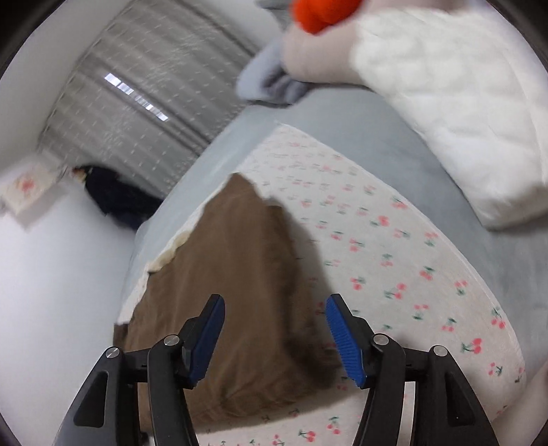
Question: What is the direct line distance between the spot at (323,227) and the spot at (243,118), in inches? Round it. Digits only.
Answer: 44

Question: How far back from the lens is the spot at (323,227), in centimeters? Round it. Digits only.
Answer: 26

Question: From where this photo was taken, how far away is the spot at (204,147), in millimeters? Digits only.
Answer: 2279

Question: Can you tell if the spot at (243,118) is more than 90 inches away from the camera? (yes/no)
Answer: no

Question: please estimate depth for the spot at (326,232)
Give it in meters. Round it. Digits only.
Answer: 0.25

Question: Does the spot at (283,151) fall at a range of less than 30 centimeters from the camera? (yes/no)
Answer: no

